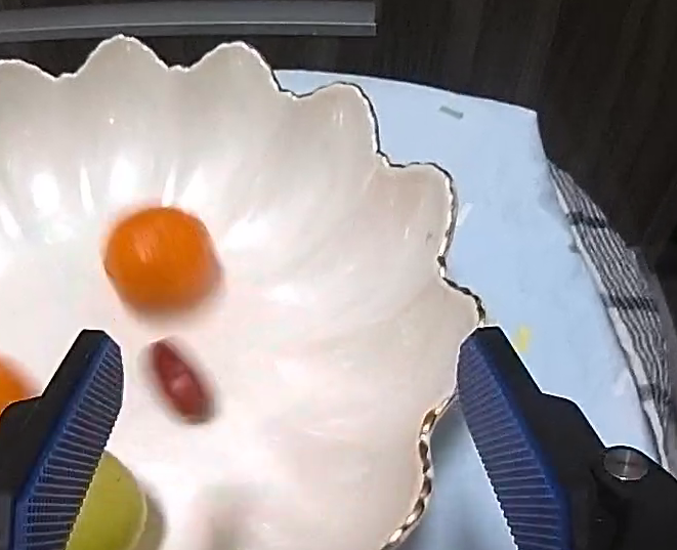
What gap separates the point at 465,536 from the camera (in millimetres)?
210

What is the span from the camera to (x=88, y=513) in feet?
0.554

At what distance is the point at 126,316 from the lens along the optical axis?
0.868 ft

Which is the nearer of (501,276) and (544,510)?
(544,510)

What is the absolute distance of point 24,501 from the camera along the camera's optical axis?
72 millimetres

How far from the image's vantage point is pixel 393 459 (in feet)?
0.598

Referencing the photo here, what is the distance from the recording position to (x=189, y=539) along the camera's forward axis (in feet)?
0.666

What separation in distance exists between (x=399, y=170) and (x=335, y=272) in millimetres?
50

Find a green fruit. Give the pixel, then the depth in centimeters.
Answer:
(102, 522), 17.1 centimeters

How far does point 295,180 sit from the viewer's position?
27.4cm

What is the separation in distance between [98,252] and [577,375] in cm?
22.0

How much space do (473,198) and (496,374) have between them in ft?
0.703

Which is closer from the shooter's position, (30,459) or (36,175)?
(30,459)

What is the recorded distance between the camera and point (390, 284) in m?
0.234

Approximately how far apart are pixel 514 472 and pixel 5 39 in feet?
2.098

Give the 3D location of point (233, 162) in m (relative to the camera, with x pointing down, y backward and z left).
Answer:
(-0.052, -0.287, 0.049)

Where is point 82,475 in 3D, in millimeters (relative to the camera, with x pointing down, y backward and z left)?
(34, -95, 41)

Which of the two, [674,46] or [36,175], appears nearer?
[36,175]
